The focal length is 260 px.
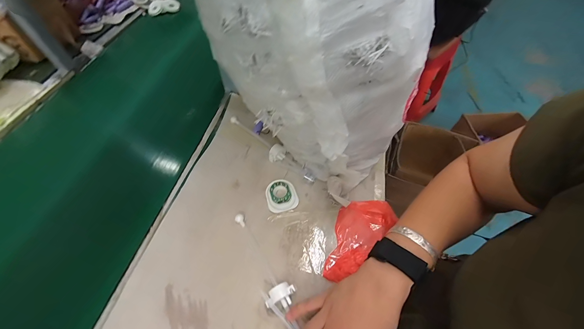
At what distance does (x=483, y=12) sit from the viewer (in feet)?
3.635

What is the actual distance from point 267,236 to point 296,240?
0.143 feet

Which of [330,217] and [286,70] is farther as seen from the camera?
[330,217]

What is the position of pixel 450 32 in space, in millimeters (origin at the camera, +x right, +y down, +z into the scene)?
(697, -582, 1135)

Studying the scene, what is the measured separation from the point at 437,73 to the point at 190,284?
5.102ft

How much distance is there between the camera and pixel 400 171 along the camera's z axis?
0.964m

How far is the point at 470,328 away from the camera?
0.800 feet

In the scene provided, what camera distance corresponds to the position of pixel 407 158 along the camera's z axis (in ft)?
3.827

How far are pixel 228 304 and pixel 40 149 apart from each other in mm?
625

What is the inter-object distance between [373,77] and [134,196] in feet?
2.277

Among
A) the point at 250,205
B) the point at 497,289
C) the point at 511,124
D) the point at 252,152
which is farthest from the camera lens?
the point at 511,124

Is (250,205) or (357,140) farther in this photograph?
(250,205)

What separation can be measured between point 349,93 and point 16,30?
0.775m

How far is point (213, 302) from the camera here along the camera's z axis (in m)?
0.338

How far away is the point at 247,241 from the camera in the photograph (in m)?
0.377

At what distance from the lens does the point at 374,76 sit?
281 millimetres

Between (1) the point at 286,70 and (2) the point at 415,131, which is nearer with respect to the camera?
(1) the point at 286,70

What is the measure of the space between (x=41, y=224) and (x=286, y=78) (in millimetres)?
636

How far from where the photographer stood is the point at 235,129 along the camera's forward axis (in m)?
0.500

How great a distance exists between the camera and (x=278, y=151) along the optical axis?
1.485ft

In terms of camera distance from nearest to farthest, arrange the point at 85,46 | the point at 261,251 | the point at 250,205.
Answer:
the point at 261,251, the point at 250,205, the point at 85,46

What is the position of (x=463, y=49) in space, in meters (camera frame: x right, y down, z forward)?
(0.866, -0.583, 1.304)

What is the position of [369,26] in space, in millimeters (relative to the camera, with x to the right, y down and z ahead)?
(74, -132, 247)
